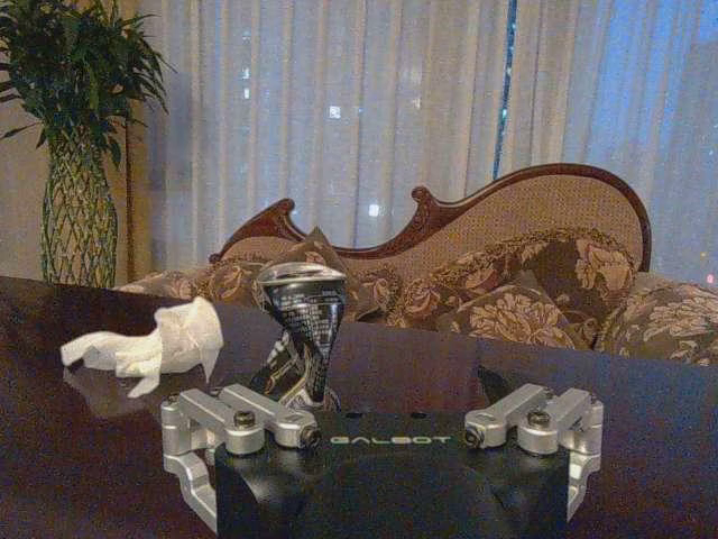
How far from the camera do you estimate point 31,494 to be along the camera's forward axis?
0.21 m

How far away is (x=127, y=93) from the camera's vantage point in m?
2.01

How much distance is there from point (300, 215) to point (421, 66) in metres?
1.02

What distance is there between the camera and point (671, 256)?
2.08 metres

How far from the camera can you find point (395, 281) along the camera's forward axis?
1615mm

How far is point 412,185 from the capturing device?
234.7cm

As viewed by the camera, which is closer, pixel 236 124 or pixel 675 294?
pixel 675 294

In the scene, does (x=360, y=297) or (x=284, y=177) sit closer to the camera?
(x=360, y=297)

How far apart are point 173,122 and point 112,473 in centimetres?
275.3

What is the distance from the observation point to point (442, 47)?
7.158 feet

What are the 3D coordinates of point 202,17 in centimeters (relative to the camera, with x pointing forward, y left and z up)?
(246.5, 85.7, 144.4)

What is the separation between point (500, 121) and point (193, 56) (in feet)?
5.78

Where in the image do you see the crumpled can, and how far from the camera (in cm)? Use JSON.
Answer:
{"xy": [306, 320], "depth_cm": 24.7}

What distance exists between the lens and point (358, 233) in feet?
8.12

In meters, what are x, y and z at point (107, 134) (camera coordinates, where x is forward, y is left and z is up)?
(2.045, 1.158, 0.649)

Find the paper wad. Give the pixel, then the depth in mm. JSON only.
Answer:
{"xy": [157, 343], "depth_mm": 342}

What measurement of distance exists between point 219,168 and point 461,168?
1.40m

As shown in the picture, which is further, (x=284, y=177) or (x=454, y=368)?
(x=284, y=177)

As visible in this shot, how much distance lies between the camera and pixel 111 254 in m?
2.13
